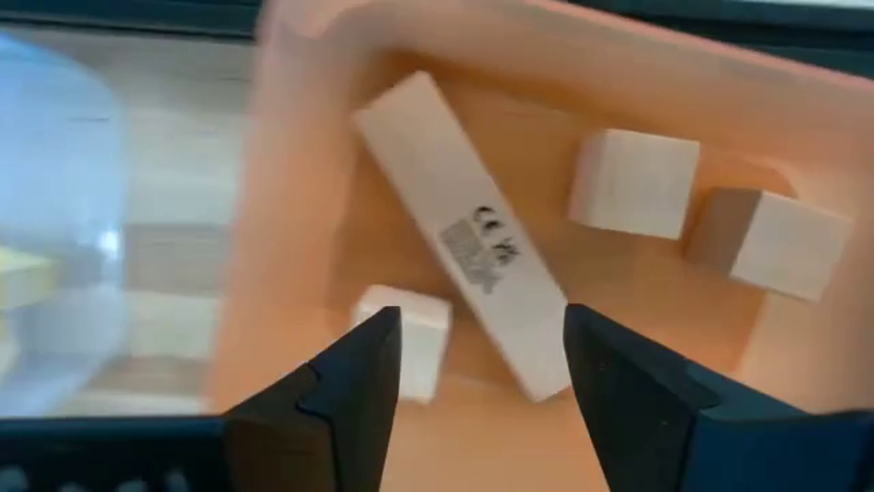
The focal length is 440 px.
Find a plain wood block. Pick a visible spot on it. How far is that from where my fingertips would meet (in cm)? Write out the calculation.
Where the fingertips would meet: pixel (487, 323), depth: about 10.9 cm
Plain wood block: pixel (635, 166), depth: about 14.4 cm
Ahead = object depth - fingertip depth = 14.4 - 10.9 = 3.5 cm
Right of the fingertips: about 5.2 cm
Down from the fingertips: about -4.5 cm
Distance = sqrt(ahead^2 + right^2 + down^2) = sqrt(3.5^2 + 5.2^2 + (-4.5)^2) = 7.7 cm
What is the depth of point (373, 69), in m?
0.15
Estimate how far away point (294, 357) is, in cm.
18.1
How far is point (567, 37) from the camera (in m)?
0.11
